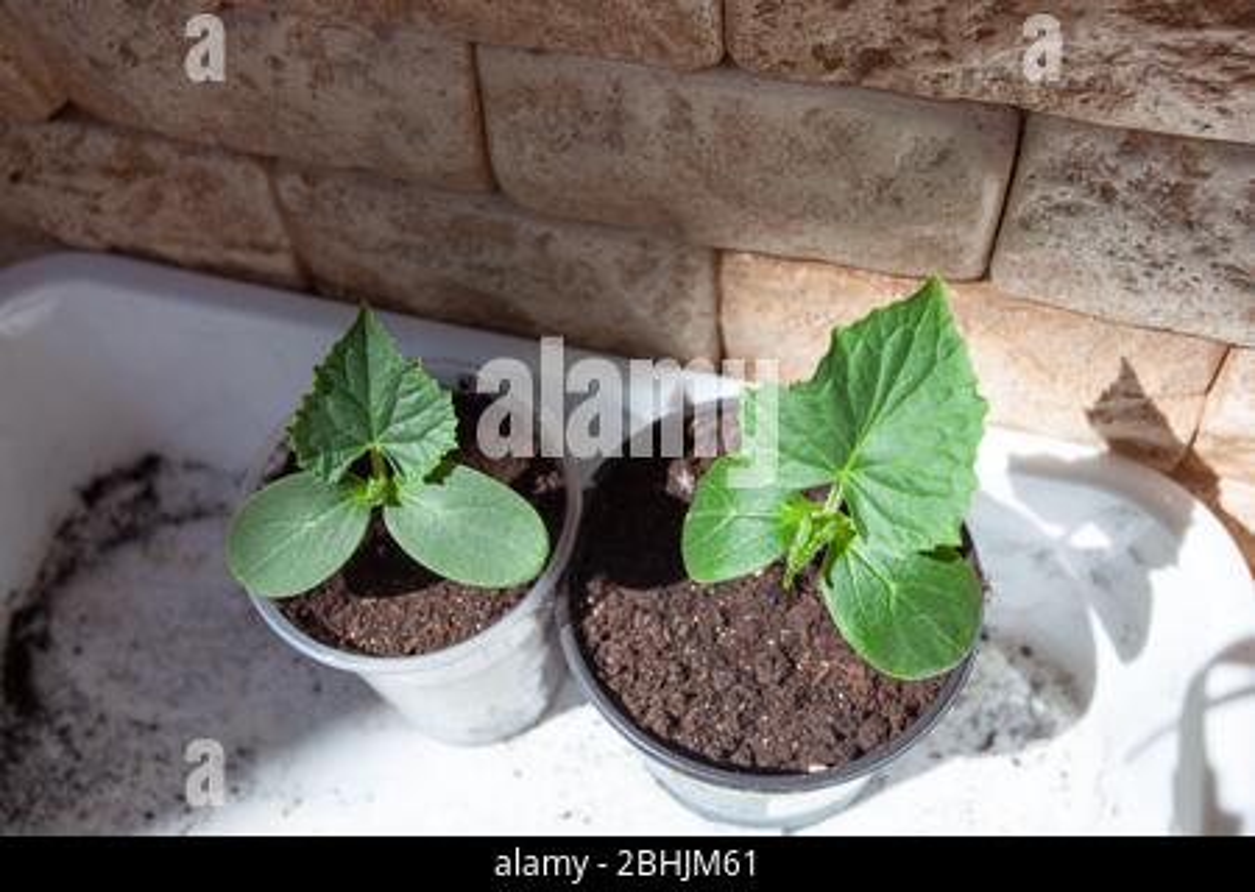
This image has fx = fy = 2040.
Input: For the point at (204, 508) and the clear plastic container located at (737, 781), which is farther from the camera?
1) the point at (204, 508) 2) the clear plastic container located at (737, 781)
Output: 1
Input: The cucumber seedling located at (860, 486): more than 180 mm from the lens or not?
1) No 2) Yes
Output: 2
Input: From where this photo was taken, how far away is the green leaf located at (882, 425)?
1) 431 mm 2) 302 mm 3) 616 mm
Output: 1
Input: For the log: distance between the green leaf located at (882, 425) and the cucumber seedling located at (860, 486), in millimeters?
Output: 14 mm
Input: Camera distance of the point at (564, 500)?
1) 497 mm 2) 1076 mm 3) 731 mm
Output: 1
